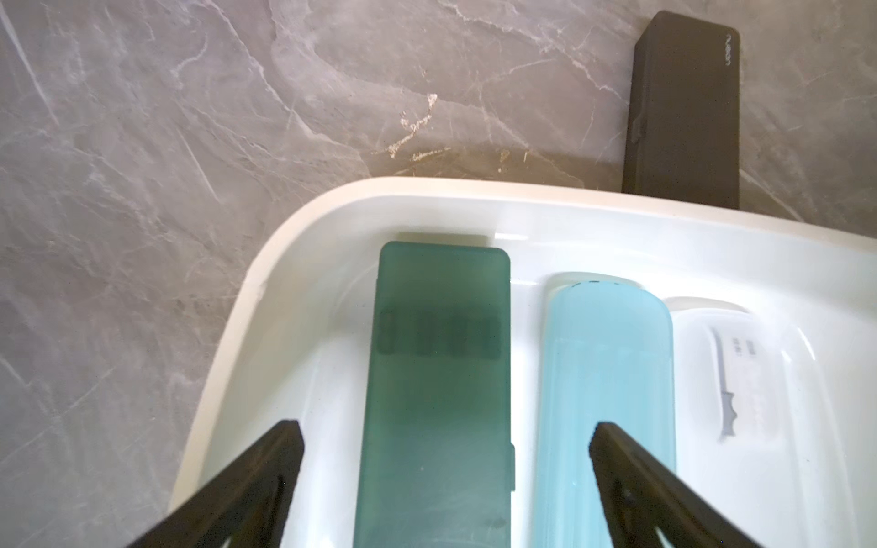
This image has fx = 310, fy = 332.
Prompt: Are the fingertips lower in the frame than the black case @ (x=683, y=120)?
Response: Yes

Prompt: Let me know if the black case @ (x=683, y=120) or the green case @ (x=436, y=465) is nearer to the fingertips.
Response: The green case

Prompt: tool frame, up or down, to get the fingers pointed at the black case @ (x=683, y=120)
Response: Up

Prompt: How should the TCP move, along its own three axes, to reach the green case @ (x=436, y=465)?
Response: 0.2 cm to the left, 5.1 cm down and 2.4 cm forward

